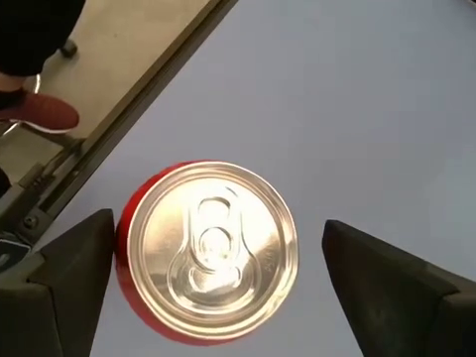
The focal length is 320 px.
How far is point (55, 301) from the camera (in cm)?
5.9
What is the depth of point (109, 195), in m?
0.24
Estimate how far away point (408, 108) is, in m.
0.31
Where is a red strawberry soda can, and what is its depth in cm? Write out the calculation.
Position in the image: (212, 253)
Opposite edges: (116, 252), (297, 252)
Size in the image = 297 − 116 = 181 px
Physical size ≈ 5.7 cm
Distance = focal length × physical size / size in the image = 320 × 5.7 / 181 = 10.1 cm
